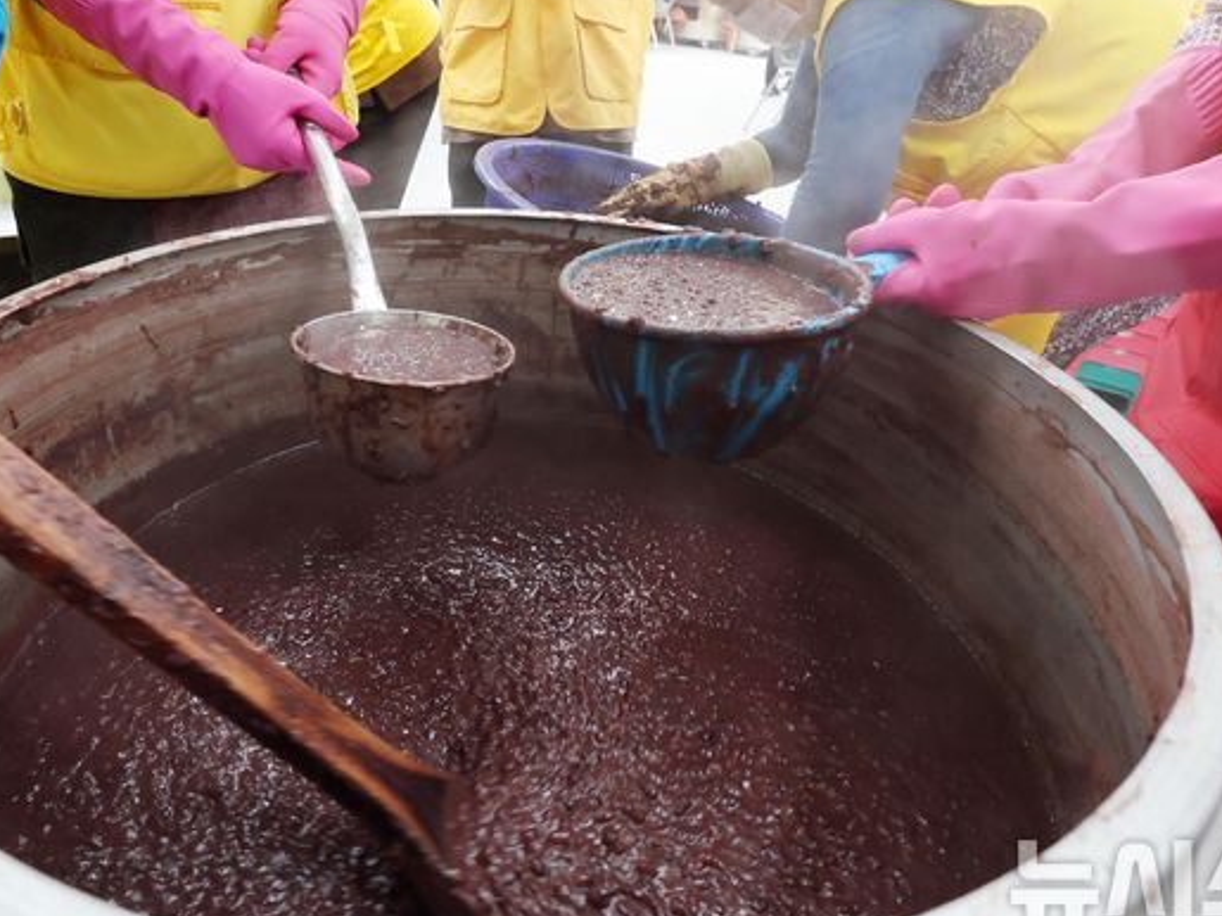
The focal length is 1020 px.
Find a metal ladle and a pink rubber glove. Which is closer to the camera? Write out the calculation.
Metal ladle: at (373, 397), depth ~ 71.3 cm
Pink rubber glove: at (1156, 231), depth ~ 64.0 cm
Comparison: 64.0 < 71.3
Answer: pink rubber glove
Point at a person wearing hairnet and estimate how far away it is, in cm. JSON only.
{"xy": [905, 36], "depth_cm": 100.6}
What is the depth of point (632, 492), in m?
0.920
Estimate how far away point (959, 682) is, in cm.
75.7
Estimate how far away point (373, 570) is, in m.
0.813
